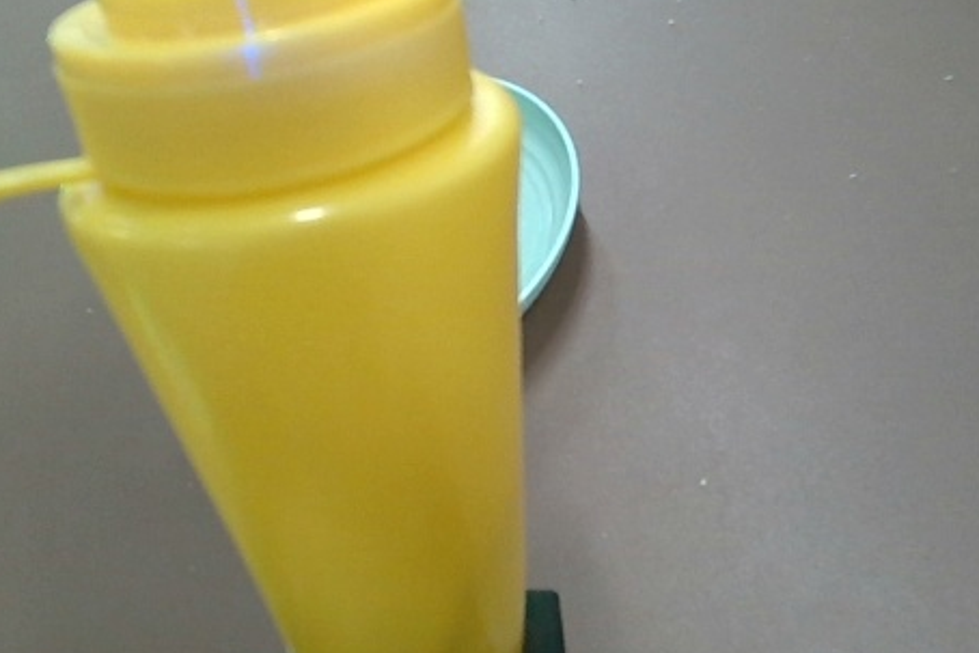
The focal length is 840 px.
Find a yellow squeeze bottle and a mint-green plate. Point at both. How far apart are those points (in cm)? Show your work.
Yellow squeeze bottle: at (292, 227), depth ≈ 6.1 cm
Mint-green plate: at (550, 173), depth ≈ 36.4 cm
Offset in the image plane ≈ 7.2 cm
Depth offset = 36.4 − 6.1 = 30.3 cm
Total distance = √(offset in the image plane² + depth offset²) = √(7.2² + 30.3²) = 31.1 cm
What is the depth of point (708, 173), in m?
0.358
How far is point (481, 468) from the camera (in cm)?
8.3
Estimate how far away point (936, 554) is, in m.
0.240
